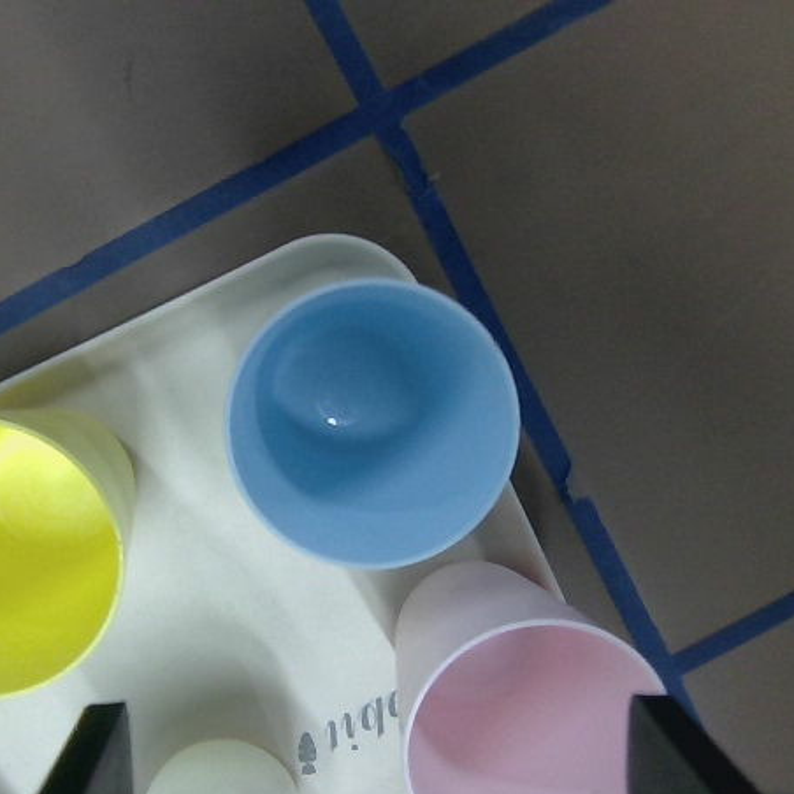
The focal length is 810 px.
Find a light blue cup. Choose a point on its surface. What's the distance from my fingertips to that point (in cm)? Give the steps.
Where the fingertips would meet: pixel (373, 716), depth ≈ 16.0 cm
Light blue cup: pixel (373, 411), depth ≈ 27.4 cm
Forward = object depth - fingertip depth = 27.4 - 16.0 = 11.4 cm
Right of the fingertips ≈ 0.8 cm
Down from the fingertips ≈ -6.1 cm
Total distance = sqrt(forward^2 + right^2 + down^2) = sqrt(11.4^2 + 0.8^2 + (-6.1)^2) = 13.0 cm
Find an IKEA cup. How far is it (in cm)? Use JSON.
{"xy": [519, 689], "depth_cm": 29.2}
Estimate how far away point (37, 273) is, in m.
0.27
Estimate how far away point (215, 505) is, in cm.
28.3
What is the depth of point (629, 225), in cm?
28.0
